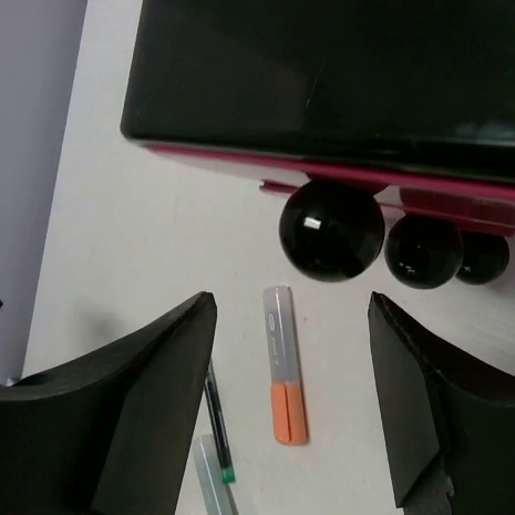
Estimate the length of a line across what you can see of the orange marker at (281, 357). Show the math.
Physical span ≈ 11.7 cm
Edges: (274, 287), (291, 444)
Span in pixels = sqrt((291 - 274)^2 + (444 - 287)^2) = 158 px
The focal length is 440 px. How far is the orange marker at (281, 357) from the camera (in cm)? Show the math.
Distance from the camera = focal length * physical span / span in pixels = 440 * 11.7 / 158 = 32.6 cm
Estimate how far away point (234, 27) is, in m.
0.11
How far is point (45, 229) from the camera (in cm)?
76.0
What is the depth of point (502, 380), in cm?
7.8
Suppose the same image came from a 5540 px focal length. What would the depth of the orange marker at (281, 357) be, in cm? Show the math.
Distance from the camera = focal length * physical span / span in pixels = 5540 * 11.7 / 158 = 410.2 cm
